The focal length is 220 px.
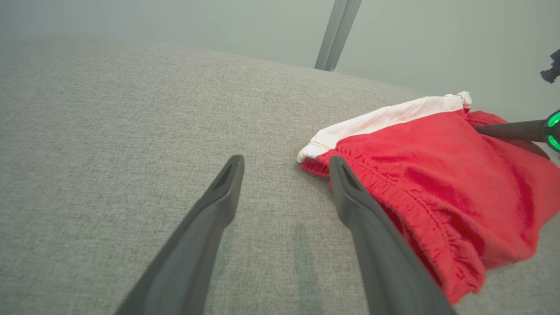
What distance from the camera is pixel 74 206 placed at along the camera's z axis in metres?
0.12

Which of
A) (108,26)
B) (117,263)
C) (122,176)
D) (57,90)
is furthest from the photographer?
(108,26)

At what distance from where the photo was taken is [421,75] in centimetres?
65.5

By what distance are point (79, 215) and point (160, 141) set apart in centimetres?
6.7

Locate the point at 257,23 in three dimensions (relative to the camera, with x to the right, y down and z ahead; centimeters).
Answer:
(-5.6, -31.6, 51.9)

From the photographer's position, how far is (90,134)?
5.97 inches

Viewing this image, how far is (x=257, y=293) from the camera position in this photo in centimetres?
11.0

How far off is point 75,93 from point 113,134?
0.227 feet

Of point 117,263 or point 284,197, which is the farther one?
point 284,197

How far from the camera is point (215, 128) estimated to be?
180 millimetres

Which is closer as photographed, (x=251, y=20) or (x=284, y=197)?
(x=284, y=197)

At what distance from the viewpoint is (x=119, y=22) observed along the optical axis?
48.1cm

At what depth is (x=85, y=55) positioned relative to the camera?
0.22 m

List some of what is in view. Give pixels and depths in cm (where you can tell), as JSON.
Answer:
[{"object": "metal post", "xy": [337, 35], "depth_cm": 55.6}, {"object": "waistband", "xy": [397, 118]}]

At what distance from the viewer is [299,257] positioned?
125mm

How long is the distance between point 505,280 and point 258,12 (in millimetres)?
595

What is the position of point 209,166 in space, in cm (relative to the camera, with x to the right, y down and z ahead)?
(-5.1, 1.1, 15.4)

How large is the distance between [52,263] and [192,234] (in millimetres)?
95
